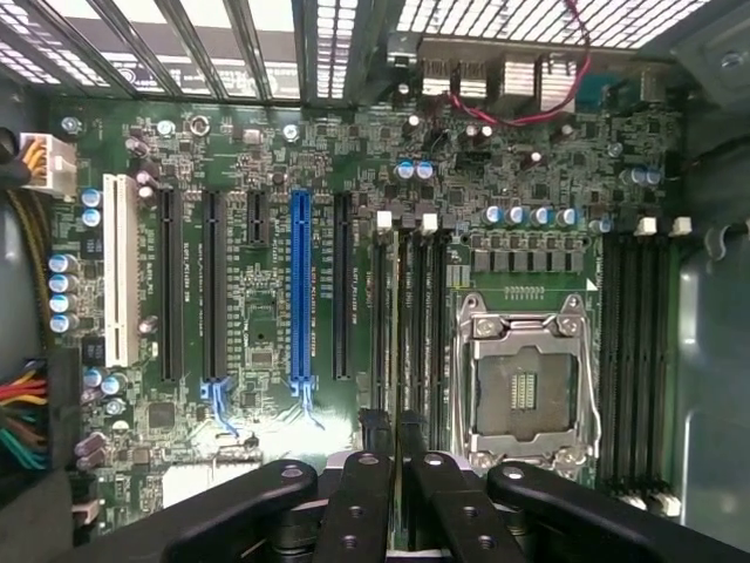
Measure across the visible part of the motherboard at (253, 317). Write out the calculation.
Actual span ≈ 27.2 cm
Edge pixels: (56, 316), (605, 321)
Apparent span = sqrt((605 - 56)^2 + (321 - 316)^2) = 549 px
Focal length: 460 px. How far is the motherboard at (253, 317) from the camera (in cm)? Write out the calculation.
Depth = focal length * actual span / apparent span = 460 * 27.2 / 549 = 22.8 cm
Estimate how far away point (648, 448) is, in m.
0.252
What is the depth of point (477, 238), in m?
0.238
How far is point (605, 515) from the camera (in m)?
0.084
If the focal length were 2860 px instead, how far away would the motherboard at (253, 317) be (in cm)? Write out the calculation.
Depth = focal length * actual span / apparent span = 2860 * 27.2 / 549 = 141.7 cm
